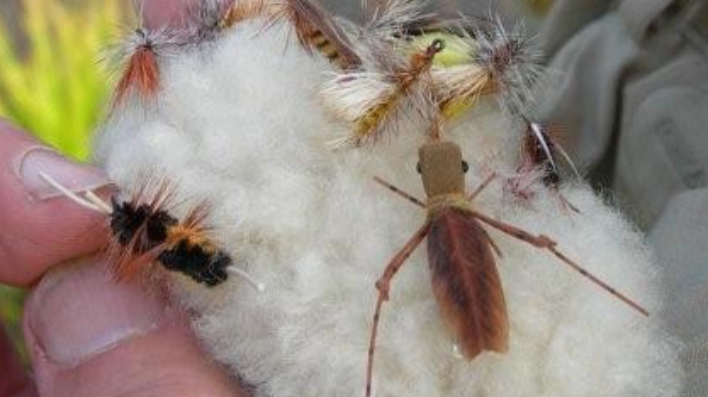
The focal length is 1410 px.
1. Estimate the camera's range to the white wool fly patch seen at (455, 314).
Maybe 19.1 centimetres.
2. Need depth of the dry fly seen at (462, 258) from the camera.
Maybe 19.3 centimetres.
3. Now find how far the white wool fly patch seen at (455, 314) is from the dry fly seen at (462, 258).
Roughly 0.8 centimetres.
